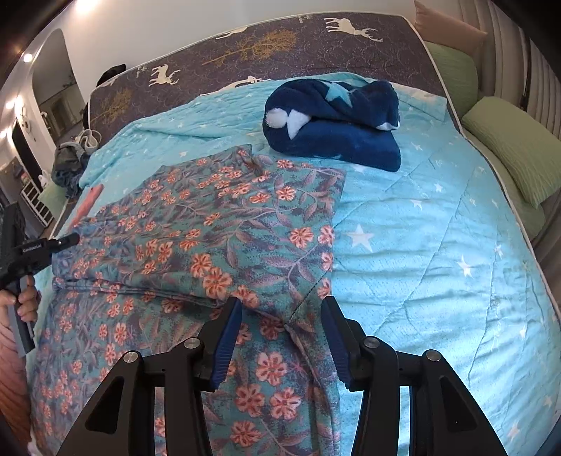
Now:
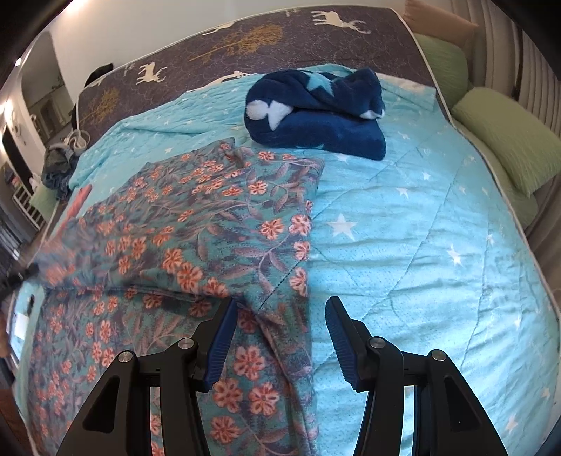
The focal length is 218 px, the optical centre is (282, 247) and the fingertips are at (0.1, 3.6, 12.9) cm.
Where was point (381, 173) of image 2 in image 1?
[396, 184]
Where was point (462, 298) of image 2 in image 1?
[472, 308]
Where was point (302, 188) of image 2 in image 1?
[331, 199]
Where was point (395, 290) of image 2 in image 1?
[409, 300]
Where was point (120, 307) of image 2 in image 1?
[136, 310]
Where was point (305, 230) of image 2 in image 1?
[331, 241]
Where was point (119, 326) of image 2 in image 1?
[135, 329]
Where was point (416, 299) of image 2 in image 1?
[429, 309]
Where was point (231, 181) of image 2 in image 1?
[258, 186]
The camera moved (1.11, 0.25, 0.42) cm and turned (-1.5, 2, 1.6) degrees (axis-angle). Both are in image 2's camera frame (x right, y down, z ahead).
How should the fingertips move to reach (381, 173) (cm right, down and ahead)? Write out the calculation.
In image 1: (396, 184)
Lens distortion: too large to triangulate
Depth by eye ~ 24.4 cm
Right of the camera ~ 12.5 cm
Down from the camera ~ -9.4 cm
Offset = (right, down, depth) - fingertips = (12.5, -9.4, 24.4) - (0.1, 3.6, 12.9) = (12.4, -13.0, 11.5) cm
Between the fingers? no
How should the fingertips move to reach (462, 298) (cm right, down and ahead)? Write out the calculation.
In image 1: (472, 308)
Lens distortion: too large to triangulate
Depth by eye ~ 14.4 cm
Right of the camera ~ 16.6 cm
Down from the camera ~ 4.7 cm
Offset = (right, down, depth) - fingertips = (16.6, 4.7, 14.4) - (0.1, 3.6, 12.9) = (16.5, 1.1, 1.5) cm
Between the fingers? no
